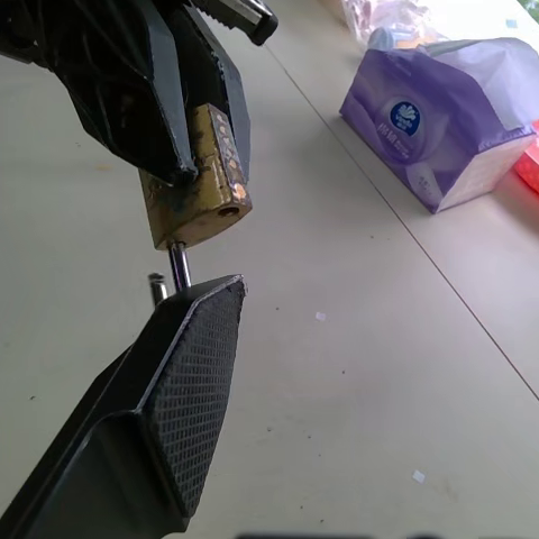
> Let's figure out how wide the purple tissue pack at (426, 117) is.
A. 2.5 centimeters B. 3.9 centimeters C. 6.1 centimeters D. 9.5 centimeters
D
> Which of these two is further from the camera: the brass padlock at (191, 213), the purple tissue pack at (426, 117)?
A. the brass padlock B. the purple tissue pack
B
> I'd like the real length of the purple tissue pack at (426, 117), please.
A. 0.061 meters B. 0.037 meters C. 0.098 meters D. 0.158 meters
D
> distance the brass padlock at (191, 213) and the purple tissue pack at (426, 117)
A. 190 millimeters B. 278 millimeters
B
